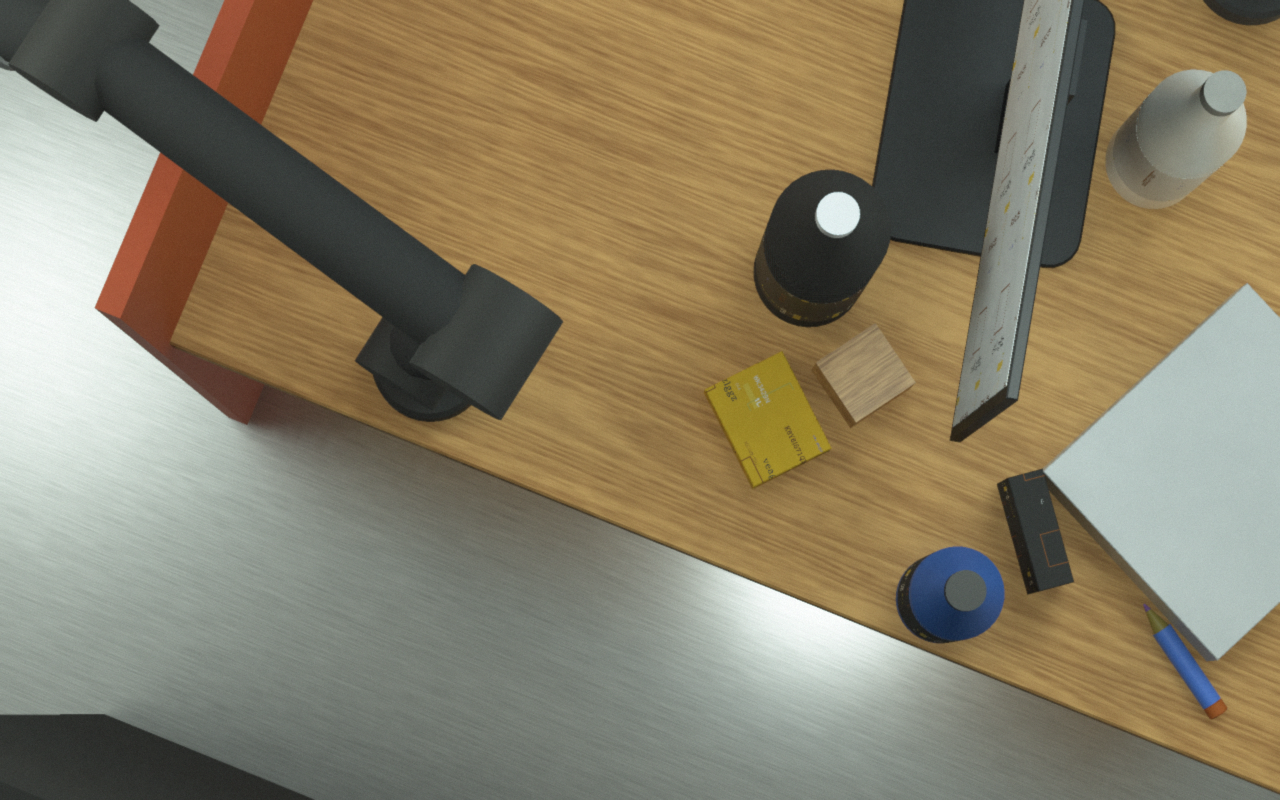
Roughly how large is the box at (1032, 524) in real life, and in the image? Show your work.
Real size: about 8.9 cm
Edge pixels: (1019, 475), (1050, 588)
Apparent size = sqrt((1050 - 1019)^2 + (588 - 475)^2) = 117 px
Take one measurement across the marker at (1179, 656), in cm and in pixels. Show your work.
Real size: about 10.3 cm
Edge pixels: (1143, 604), (1219, 714)
Apparent size = sqrt((1219 - 1143)^2 + (714 - 604)^2) = 134 px
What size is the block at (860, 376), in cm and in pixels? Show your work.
Real size: about 6.0 cm
Edge pixels: (830, 397), (895, 354)
Apparent size = sqrt((895 - 830)^2 + (397 - 354)^2) = 78 px
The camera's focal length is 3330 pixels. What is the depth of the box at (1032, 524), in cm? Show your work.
Distance = focal length * real size / apparent size = 3330 * 8.9 / 117 = 253.3 cm
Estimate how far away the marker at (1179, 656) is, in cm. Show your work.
Distance = focal length * real size / apparent size = 3330 * 10.3 / 134 = 256.0 cm
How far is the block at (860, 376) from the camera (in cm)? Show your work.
Distance = focal length * real size / apparent size = 3330 * 6.0 / 78 = 256.2 cm
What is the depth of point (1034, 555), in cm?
254.1
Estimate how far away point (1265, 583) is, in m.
2.564
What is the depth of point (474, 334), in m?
2.090
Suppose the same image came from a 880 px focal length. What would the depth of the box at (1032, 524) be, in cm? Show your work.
Distance = focal length * real size / apparent size = 880 * 8.9 / 117 = 66.9 cm
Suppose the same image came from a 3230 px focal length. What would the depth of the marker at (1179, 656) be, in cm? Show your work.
Distance = focal length * real size / apparent size = 3230 * 10.3 / 134 = 248.3 cm
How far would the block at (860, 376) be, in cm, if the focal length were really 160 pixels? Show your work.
Distance = focal length * real size / apparent size = 160 * 6.0 / 78 = 12.3 cm
